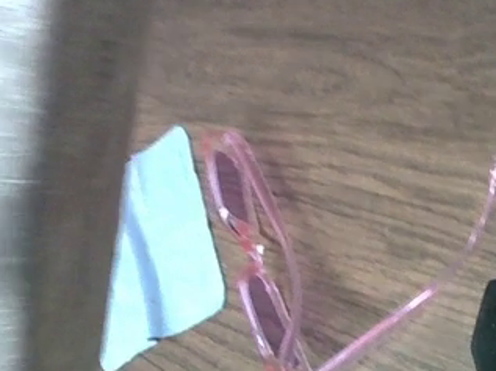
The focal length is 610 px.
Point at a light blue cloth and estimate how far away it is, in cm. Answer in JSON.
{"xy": [168, 285], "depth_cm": 40.1}
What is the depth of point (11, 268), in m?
0.110
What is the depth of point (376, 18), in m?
0.343
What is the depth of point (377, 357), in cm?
28.6
